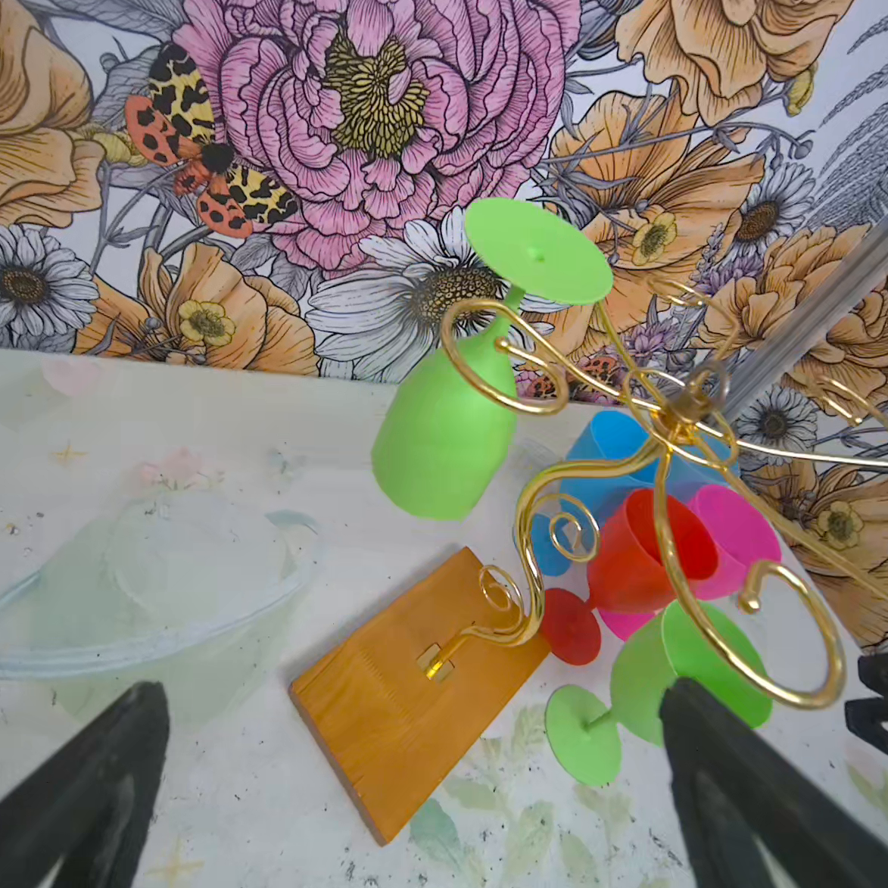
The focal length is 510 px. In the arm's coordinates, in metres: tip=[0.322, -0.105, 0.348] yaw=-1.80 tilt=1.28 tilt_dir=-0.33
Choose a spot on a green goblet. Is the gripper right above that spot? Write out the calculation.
Green goblet: at (655, 649)
Going straight down, the gripper lands: below the picture
Gap right in the picture ≈ 0.234 m
Gap up in the picture ≈ 0.116 m
Picture right, in the arm's axes = (cos(yaw), sin(yaw)) = (cos(-1.80), sin(-1.80)) = (-0.227, -0.974)
Picture up, in the arm's axes = (-sin(yaw), cos(yaw)) = (0.974, -0.227)
Move = gap right × picture right + gap up × picture up = 0.234 × (-0.227, -0.974) + 0.116 × (0.974, -0.227) = (0.060, -0.254) m
New position = tip + move = (0.322, -0.105) + (0.060, -0.254) = (0.382, -0.359) m
Length of the move = √(0.060² + (-0.254)²) = 0.261 m
Lined up (within 0.02 m)? 0.261 ≥ 0.02, so no
